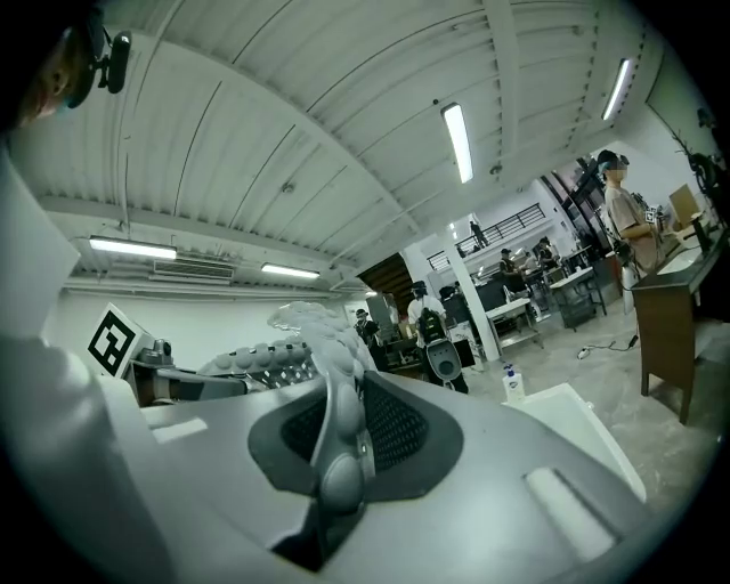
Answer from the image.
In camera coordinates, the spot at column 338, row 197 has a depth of 2.15 m.
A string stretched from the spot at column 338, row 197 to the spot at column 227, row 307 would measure 3.07 m.
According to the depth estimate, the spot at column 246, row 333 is 3.21 m from the camera.
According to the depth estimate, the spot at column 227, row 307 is 3.03 m from the camera.
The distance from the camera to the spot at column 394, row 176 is 2.04 m.
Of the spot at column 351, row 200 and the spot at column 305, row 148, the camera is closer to the spot at column 305, row 148.
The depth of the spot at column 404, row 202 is 2.62 m.
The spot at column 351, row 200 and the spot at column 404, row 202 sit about 0.92 m from each other.
